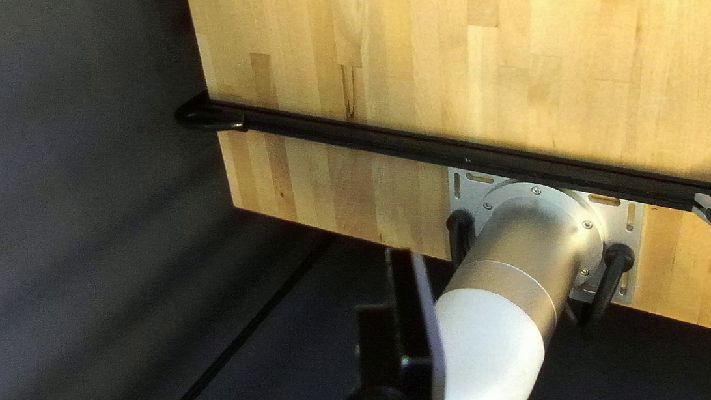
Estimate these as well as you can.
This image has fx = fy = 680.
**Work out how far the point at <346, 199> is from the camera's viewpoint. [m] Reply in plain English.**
I'd say 0.869 m.

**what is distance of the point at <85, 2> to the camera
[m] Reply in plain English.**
Somewhere near 0.913 m.

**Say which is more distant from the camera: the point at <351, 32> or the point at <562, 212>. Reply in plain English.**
the point at <351, 32>

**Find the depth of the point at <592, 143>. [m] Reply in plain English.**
Close to 0.648 m.

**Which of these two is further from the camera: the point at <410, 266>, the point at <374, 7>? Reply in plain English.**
The point at <374, 7> sits farther back.

